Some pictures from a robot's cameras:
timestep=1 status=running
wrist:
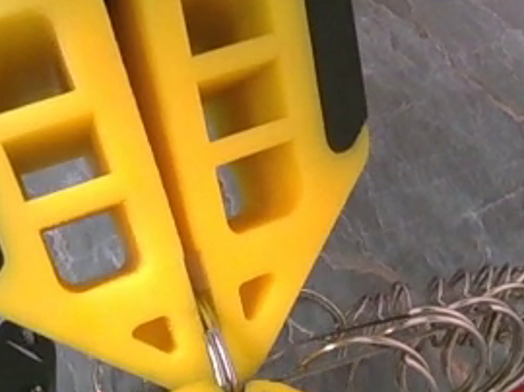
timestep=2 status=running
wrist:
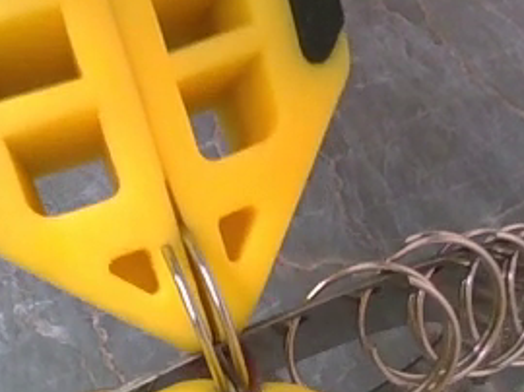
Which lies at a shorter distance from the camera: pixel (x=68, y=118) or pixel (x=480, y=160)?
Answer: pixel (x=68, y=118)
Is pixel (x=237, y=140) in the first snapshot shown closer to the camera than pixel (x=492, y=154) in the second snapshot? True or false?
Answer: true
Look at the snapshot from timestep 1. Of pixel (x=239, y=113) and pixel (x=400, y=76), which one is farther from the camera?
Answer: pixel (x=400, y=76)
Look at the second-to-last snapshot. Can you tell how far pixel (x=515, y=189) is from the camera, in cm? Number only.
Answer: 28.7
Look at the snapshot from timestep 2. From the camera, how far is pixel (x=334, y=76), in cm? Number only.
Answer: 9.1
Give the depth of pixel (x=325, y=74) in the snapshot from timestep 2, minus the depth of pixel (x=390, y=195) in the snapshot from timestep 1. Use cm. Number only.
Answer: -19.0
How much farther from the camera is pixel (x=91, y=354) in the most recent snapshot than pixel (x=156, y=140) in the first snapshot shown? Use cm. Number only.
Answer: 14.8
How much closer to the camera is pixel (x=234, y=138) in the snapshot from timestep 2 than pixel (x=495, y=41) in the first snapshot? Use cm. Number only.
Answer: 21.6
